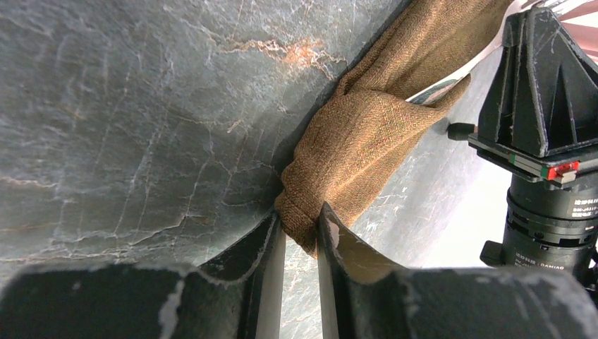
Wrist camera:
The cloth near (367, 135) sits 4.8 centimetres from the gripper's fingertips.
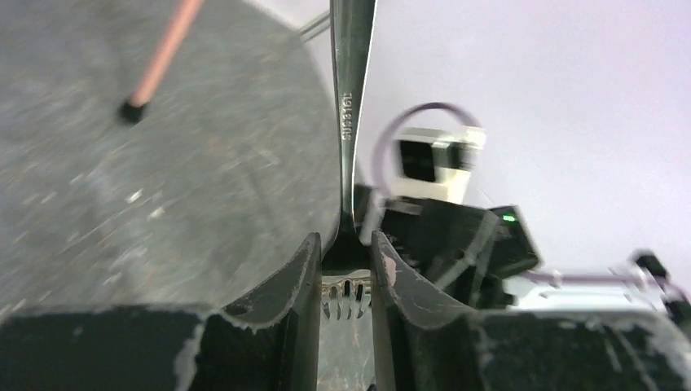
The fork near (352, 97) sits 6.0 centimetres from the gripper's fingertips.
